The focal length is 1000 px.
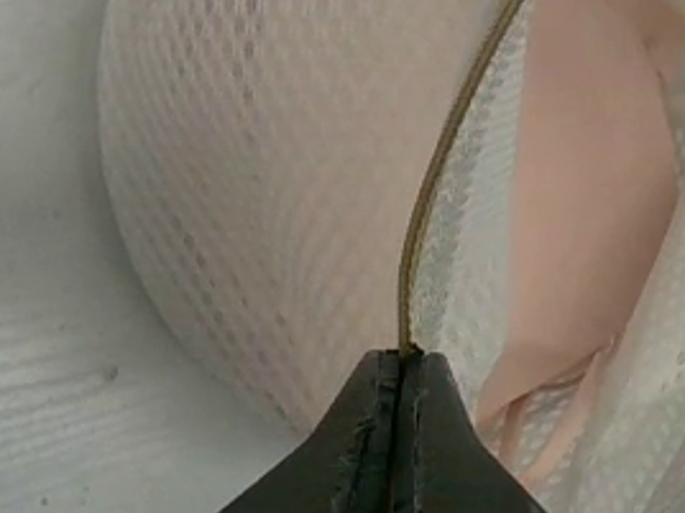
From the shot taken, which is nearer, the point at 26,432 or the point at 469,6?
the point at 469,6

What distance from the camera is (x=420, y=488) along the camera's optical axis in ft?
0.305

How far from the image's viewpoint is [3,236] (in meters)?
0.227

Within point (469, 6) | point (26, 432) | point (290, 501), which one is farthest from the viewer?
point (26, 432)

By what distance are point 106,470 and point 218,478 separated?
1.16 inches

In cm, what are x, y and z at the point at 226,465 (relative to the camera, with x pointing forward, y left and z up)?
(26.2, 2.9, -5.3)

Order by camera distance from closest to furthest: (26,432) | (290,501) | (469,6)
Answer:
(290,501), (469,6), (26,432)

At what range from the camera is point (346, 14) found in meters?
0.163

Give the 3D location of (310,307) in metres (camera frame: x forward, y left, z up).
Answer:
(0.178, 0.005, -0.009)

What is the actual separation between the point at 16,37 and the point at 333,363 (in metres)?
0.107

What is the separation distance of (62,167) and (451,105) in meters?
0.112

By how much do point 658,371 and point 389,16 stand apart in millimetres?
103

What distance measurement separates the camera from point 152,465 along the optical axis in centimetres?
25.1

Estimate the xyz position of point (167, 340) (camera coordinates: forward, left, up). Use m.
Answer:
(0.250, 0.041, -0.020)

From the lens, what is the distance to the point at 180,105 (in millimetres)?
194

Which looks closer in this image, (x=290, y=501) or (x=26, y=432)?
(x=290, y=501)

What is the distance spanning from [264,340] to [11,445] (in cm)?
7.4

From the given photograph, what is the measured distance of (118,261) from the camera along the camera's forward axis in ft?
0.792

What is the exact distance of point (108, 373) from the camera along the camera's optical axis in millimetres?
243

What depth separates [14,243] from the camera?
22.8cm

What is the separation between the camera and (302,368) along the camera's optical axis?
0.605 feet
